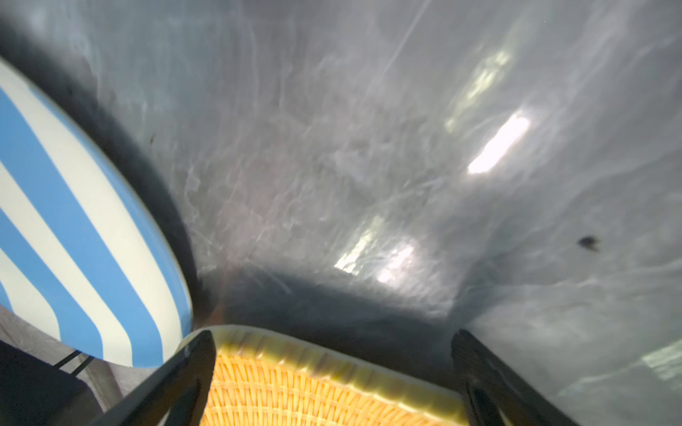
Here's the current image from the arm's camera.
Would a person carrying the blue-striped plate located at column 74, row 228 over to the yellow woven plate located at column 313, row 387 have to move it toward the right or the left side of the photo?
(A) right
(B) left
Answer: A
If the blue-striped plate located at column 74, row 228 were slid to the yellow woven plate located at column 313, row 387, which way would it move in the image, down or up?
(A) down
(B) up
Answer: A
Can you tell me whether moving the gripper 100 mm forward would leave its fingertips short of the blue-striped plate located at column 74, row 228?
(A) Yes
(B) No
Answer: B
